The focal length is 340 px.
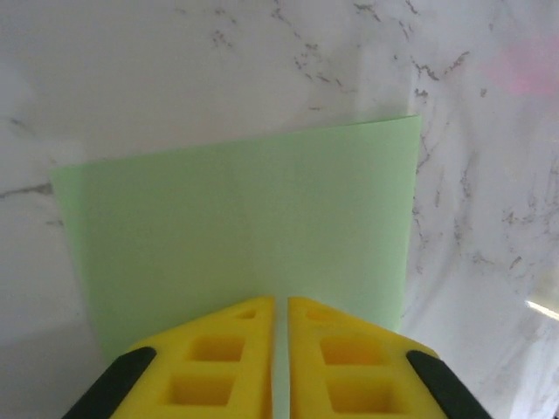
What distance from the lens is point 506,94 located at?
13.8 centimetres

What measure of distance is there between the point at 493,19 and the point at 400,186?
2.66 inches

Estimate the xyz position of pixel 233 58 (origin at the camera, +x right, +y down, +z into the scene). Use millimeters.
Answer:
(-9, -30, 68)

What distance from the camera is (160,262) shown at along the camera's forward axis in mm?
72

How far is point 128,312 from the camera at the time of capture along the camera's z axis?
7.1cm

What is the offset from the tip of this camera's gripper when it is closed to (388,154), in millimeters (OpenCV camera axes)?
(32, -46, 8)

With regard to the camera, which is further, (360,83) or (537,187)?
(537,187)

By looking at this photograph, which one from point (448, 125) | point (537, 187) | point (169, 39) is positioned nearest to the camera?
point (169, 39)

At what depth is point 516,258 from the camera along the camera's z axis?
0.20 m

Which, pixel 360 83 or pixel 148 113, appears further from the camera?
pixel 360 83

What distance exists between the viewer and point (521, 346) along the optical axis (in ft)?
0.90

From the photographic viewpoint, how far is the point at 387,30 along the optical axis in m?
0.09

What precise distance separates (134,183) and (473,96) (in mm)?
121

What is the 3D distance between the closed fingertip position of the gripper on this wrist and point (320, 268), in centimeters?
1.8

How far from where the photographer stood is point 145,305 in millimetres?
72

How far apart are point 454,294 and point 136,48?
0.17 meters

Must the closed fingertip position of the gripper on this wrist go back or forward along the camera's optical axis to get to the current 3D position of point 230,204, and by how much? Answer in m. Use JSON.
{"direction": "back", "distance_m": 0.018}

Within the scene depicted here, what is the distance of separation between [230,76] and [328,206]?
0.04 m

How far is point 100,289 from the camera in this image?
66 millimetres

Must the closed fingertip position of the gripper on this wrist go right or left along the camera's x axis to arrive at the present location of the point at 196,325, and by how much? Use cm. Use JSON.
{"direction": "left", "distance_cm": 1.8}

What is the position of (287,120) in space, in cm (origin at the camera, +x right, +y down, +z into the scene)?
(0.2, -2.1, 8.0)

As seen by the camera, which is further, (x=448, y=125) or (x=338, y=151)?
(x=448, y=125)

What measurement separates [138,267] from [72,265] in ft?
0.04

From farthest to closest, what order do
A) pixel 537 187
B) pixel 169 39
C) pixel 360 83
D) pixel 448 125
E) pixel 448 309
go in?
pixel 537 187
pixel 448 309
pixel 448 125
pixel 360 83
pixel 169 39

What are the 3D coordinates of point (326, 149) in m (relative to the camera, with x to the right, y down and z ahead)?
(0.012, -0.015, 0.088)

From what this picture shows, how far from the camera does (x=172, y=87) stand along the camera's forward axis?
0.06 meters

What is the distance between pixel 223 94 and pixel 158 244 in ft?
0.11
